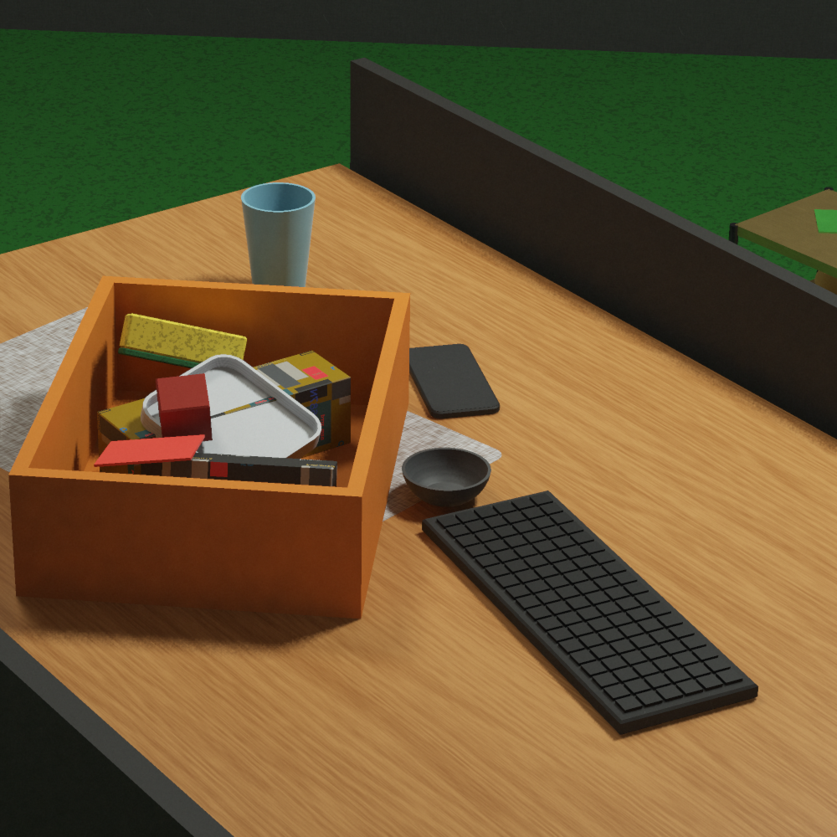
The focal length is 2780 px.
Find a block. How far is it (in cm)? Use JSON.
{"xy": [184, 406], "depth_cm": 247.5}
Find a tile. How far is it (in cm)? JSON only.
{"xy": [150, 450], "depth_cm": 242.7}
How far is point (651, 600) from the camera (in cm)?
238.1
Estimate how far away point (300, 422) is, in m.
2.563
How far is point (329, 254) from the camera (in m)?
3.041
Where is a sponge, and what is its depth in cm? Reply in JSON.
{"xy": [176, 341], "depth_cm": 259.8}
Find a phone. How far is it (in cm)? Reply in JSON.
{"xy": [451, 382], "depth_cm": 275.7}
